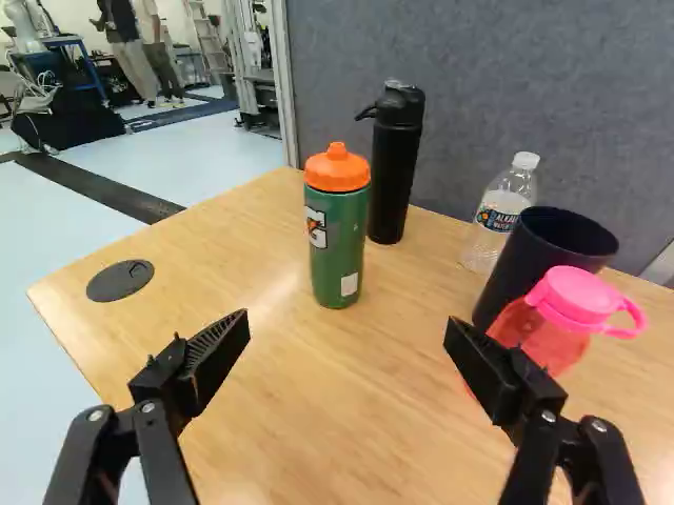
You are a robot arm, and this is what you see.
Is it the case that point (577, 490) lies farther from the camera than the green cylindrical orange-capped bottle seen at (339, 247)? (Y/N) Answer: N
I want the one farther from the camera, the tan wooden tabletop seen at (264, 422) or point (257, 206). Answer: point (257, 206)
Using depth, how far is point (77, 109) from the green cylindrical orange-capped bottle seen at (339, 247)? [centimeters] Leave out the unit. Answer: 418
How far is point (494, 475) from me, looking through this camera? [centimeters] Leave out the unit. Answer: 23
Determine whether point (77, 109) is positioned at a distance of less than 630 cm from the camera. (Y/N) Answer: Y
